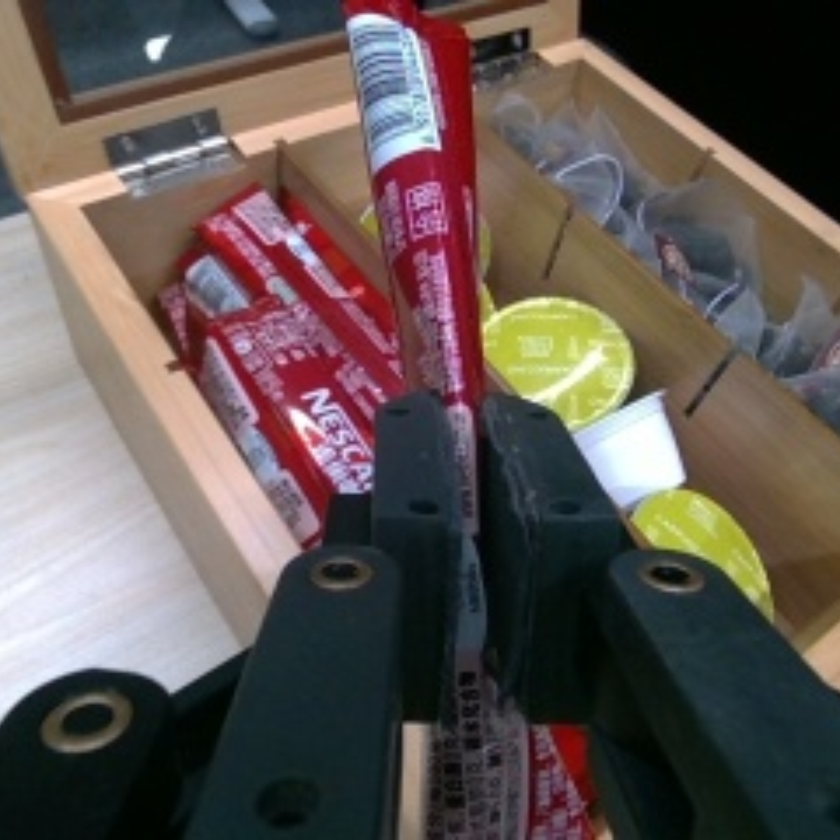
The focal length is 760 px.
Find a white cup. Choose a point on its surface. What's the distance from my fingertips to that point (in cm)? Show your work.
Where the fingertips would meet: at (460, 470), depth ~ 11.4 cm
White cup: at (628, 446), depth ~ 22.0 cm
Ahead = object depth - fingertip depth = 22.0 - 11.4 = 10.6 cm
Right of the fingertips ~ 5.8 cm
Down from the fingertips ~ 0.0 cm
Straight-line distance = sqrt(ahead**2 + right**2 + down**2) = sqrt(10.6**2 + 5.8**2 + 0.0**2) = 12.1 cm
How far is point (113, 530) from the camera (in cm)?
24.3
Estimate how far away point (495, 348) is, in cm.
25.2
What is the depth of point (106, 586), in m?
0.23
